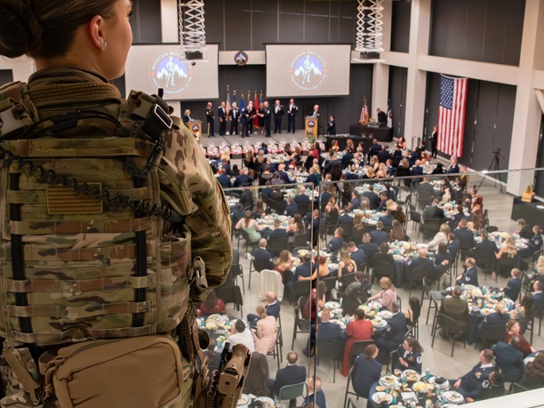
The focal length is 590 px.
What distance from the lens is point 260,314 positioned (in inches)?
104

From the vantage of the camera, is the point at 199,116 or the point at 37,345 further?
the point at 199,116

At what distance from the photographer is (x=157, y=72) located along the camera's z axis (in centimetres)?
2006

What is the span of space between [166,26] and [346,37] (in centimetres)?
664

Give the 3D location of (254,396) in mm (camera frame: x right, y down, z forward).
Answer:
(-75, 841, 2588)

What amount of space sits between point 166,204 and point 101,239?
0.14 metres

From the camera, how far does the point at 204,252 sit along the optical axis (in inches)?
52.9

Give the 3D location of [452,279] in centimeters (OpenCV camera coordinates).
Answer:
(124, 52, 401)

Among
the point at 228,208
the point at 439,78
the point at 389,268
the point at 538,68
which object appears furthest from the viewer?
the point at 439,78

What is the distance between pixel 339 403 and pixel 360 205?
94 centimetres

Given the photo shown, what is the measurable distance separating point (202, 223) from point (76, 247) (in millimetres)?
275

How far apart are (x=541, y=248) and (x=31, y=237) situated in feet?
13.0

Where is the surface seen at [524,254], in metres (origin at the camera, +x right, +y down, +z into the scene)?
(1.84, 0.37, 4.22)

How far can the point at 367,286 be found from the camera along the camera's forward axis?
3.36 m

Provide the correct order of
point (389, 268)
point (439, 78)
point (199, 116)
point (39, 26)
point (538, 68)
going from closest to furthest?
point (39, 26) < point (389, 268) < point (538, 68) < point (439, 78) < point (199, 116)

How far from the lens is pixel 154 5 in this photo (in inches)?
784

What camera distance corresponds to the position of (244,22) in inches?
826

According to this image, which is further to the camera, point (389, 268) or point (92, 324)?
point (389, 268)

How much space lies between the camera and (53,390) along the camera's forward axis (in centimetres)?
121

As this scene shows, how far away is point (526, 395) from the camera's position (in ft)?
8.59

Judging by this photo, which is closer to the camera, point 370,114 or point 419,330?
point 419,330

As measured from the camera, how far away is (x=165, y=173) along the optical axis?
1.16 meters

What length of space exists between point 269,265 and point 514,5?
1370 cm
